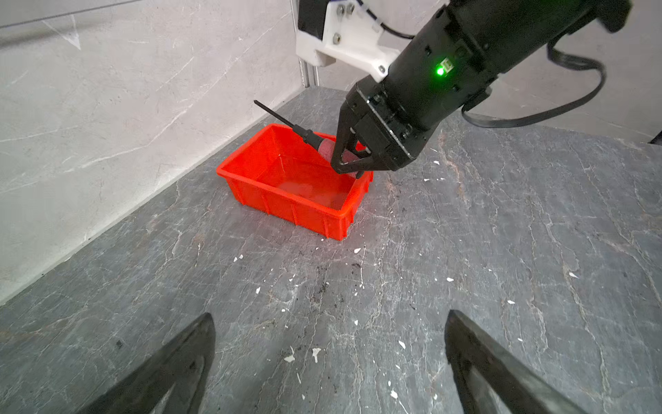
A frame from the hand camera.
Question: what is distance of the point at column 160, row 397 to the camera
Answer: The point at column 160, row 397 sits about 6.7 centimeters away.

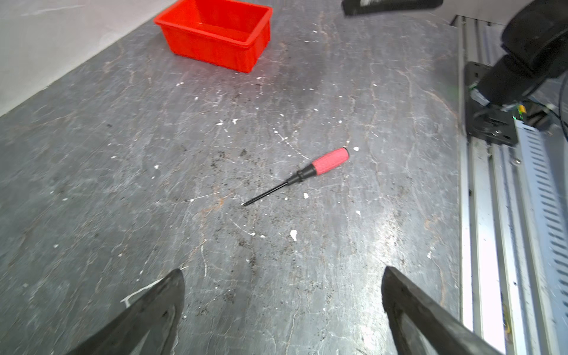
Question: what is distance of the point at column 106, row 185 to the camera
Answer: The point at column 106, row 185 sits about 28.0 centimeters away.

